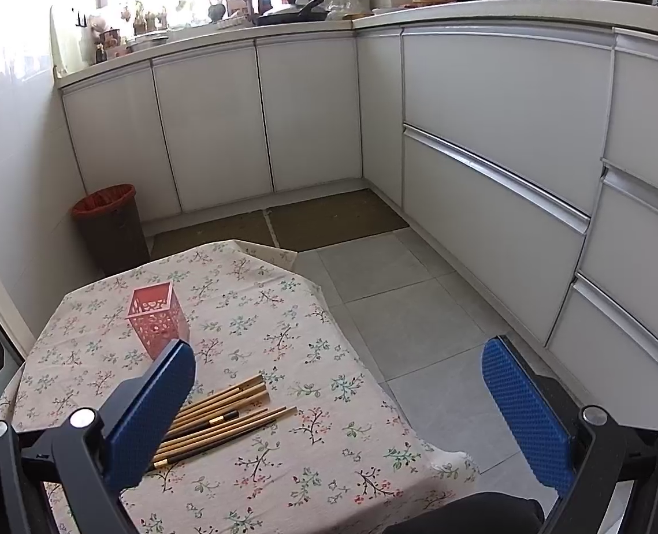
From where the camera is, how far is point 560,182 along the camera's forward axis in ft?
1.779

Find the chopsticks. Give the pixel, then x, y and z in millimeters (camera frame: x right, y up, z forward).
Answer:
[225,417], at (-140, -203, 436)

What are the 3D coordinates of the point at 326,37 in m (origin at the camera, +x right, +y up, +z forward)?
(-0.017, 0.885, 1.176)

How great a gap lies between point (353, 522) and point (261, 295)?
0.432 m

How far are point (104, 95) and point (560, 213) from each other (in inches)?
58.18

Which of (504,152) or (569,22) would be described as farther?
(504,152)

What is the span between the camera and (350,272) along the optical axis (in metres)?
1.135

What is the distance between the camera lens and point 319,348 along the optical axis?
53.7 centimetres

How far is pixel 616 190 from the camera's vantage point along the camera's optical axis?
42.1 cm

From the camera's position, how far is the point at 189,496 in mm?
340

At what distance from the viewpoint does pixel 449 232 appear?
0.997 m

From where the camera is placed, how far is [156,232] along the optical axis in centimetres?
142.9

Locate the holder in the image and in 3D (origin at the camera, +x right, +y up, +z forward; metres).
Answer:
[158,318], at (-0.255, -0.081, 0.487)

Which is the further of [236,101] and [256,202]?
[256,202]

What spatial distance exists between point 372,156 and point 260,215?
0.538 meters

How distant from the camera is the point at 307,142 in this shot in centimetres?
140.7

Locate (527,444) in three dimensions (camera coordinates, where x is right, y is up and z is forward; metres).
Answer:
(0.054, -0.050, 0.079)

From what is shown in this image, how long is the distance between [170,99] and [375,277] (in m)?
0.993

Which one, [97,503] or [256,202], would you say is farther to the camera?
[256,202]
